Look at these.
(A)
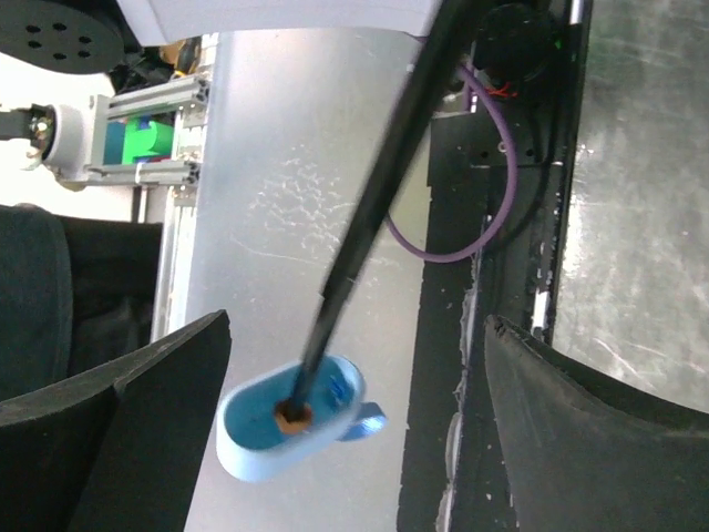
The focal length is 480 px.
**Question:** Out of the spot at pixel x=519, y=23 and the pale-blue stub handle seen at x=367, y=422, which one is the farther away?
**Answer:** the spot at pixel x=519, y=23

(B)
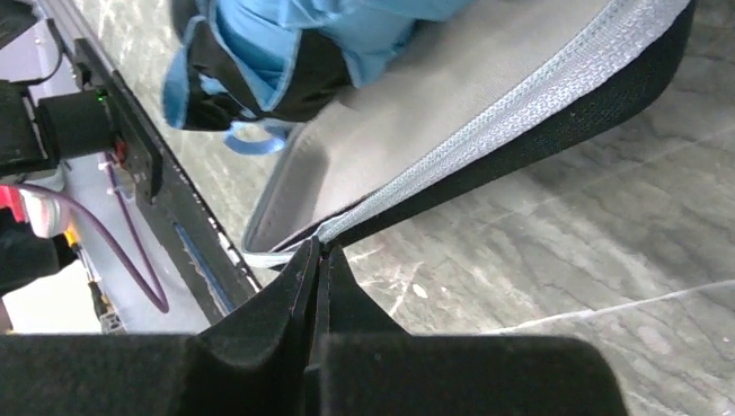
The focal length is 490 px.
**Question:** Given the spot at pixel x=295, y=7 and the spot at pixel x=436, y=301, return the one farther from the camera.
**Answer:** the spot at pixel x=436, y=301

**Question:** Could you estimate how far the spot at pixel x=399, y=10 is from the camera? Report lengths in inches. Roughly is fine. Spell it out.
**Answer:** five inches

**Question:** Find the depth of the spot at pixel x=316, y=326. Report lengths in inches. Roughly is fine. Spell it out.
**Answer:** three inches

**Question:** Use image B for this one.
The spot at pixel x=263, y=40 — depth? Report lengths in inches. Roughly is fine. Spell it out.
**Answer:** six inches

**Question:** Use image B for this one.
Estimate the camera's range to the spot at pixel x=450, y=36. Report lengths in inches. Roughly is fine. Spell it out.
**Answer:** seven inches

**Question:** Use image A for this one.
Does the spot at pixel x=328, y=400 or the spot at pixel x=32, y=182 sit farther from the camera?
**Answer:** the spot at pixel x=32, y=182

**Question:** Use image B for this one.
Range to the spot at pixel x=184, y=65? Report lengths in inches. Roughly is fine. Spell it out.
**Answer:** seven inches

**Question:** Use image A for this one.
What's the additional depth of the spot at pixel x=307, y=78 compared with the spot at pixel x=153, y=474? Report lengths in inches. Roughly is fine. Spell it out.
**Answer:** nineteen inches

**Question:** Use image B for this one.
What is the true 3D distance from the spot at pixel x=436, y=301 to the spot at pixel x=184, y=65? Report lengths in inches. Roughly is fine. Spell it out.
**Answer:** six inches

